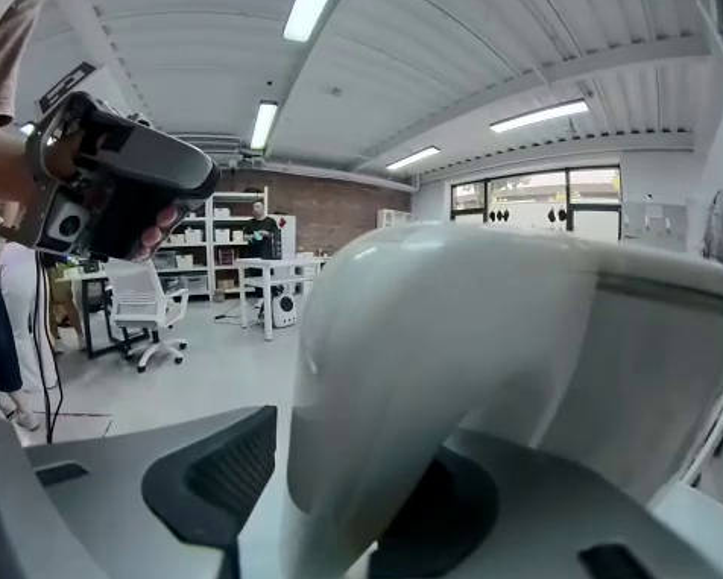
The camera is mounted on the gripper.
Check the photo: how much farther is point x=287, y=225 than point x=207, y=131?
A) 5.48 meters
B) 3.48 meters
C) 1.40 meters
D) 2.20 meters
C
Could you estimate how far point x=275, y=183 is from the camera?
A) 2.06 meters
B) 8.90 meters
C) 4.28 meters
C
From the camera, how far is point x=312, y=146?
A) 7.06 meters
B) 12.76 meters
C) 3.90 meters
C
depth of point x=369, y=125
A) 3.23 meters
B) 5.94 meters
A
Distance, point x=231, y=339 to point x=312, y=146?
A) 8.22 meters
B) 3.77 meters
B
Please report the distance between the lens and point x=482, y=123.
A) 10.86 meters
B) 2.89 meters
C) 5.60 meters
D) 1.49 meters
B
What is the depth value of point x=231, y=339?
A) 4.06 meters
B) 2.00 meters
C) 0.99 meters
B
